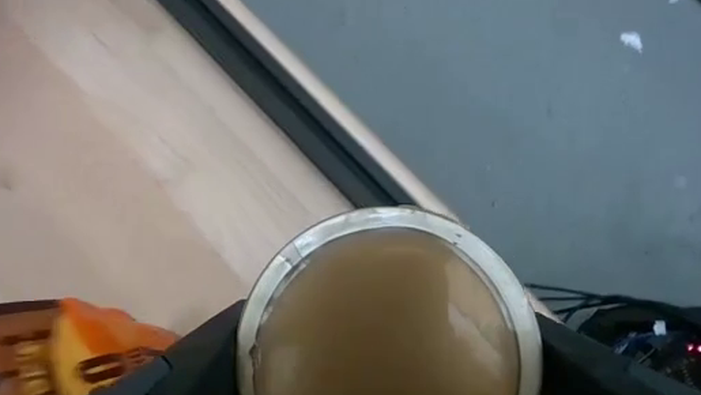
<question>In this image, is the tan-lidded jar near x=387, y=352 less than 4 centimeters from the tips of the fingers? (Y/N)</question>
<answer>Y</answer>
